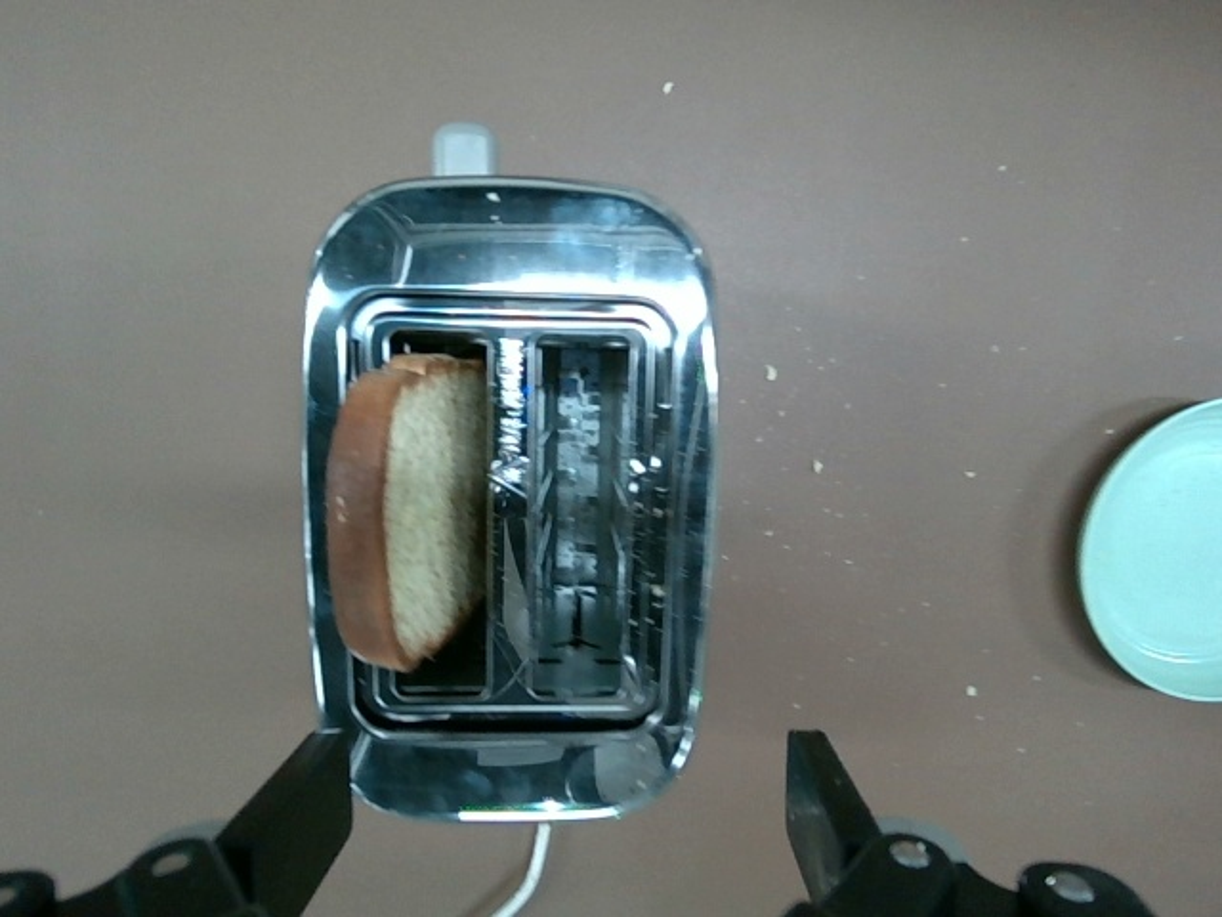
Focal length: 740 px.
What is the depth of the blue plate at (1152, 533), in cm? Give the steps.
Actual size ≈ 16.7 cm
Opposite edges: (1150, 430), (1150, 684)
Size in pixels = 684 − 430 = 254 px
Distance from the camera = focal length × actual size / size in pixels = 740 × 16.7 / 254 = 48.7 cm
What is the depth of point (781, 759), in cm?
49.2
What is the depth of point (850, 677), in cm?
48.7
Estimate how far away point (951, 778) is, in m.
0.500
